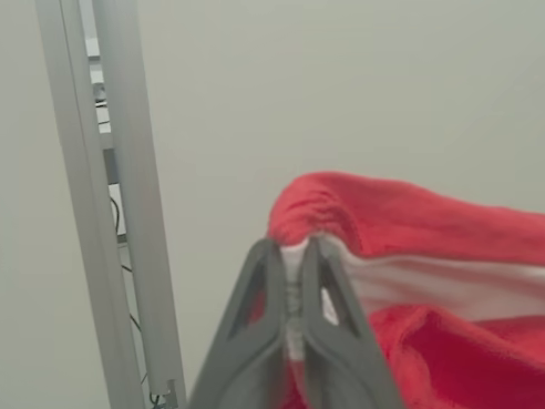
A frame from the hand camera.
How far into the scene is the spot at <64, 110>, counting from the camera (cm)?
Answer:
44.7 centimetres
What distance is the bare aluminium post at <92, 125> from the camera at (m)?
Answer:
0.458 metres
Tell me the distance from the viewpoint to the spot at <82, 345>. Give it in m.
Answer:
0.503 metres
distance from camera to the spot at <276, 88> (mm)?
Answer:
504 millimetres
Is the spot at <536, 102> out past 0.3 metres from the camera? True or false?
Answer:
True
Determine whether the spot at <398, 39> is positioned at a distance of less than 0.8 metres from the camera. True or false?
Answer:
True
